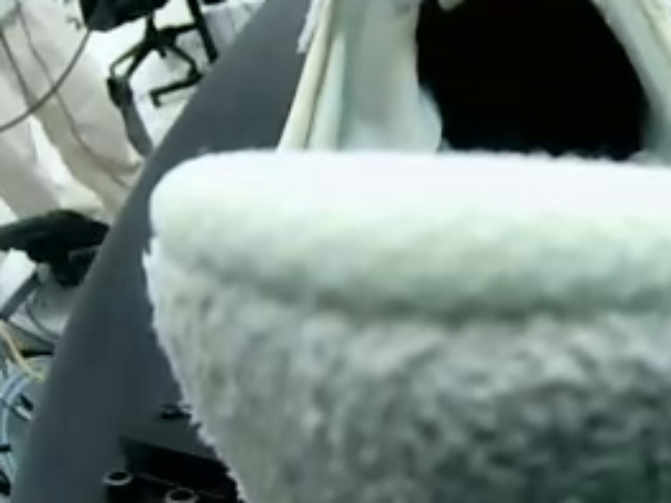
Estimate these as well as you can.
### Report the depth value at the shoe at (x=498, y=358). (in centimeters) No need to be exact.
~4 cm.

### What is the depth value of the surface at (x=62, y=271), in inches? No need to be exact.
~37 in.

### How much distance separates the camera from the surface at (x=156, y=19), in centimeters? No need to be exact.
~235 cm.

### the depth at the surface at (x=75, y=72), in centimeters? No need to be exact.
~109 cm.

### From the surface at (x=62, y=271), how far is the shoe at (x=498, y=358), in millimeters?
~1046 mm.

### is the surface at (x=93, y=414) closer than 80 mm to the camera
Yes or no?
No.

